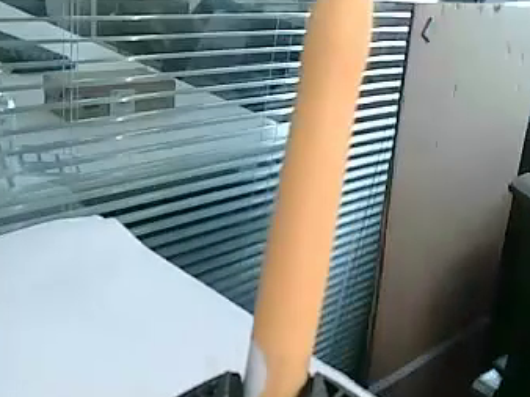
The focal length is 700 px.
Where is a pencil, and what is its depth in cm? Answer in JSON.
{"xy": [301, 217], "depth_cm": 13.8}
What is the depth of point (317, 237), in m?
0.140
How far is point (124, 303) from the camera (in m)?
0.664
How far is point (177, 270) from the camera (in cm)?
72.5
